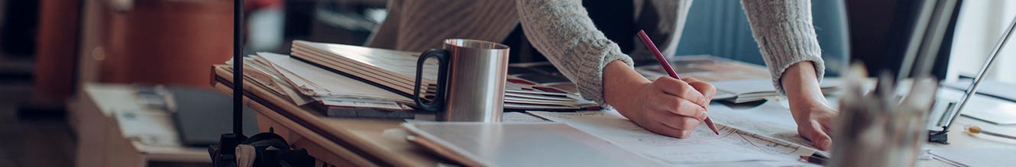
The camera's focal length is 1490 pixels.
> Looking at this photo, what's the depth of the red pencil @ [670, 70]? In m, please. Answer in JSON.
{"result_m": 1.797}
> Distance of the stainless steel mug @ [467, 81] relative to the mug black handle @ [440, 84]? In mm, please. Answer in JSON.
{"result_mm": 37}
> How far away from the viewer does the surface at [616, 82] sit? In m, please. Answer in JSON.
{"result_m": 1.822}
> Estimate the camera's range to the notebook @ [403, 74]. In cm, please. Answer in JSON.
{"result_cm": 177.6}
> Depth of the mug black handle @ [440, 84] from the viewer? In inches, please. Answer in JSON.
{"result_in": 65.5}
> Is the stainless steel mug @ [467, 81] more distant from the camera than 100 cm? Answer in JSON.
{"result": true}
